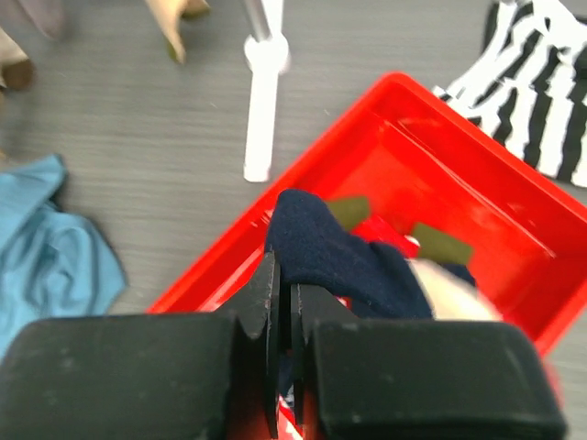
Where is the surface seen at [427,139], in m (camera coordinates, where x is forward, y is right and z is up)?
(0.426, 0.158, 0.095)

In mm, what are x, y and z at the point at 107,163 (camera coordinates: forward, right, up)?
(484, -254, 76)

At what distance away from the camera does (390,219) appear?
0.431 metres

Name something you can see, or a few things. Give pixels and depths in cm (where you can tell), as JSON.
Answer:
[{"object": "navy sock", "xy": [349, 256]}, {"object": "red tray", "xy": [477, 220], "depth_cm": 42.1}]

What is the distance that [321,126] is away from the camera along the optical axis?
1.537ft

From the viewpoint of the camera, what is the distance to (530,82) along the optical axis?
0.434 m

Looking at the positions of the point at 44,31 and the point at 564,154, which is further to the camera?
the point at 44,31

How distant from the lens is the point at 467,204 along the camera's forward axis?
426 millimetres

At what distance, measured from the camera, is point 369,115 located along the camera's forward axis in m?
0.410

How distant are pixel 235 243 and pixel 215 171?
0.134m

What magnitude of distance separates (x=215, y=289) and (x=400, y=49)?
396 millimetres

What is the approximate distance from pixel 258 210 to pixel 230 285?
106 millimetres

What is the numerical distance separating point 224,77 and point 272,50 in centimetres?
8.1

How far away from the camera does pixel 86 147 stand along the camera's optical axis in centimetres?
49.3

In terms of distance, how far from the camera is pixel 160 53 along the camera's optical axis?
520 millimetres

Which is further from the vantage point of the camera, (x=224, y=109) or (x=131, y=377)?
(x=224, y=109)

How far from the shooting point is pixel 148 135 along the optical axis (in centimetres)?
48.9

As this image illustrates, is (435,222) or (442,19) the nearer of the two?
(435,222)
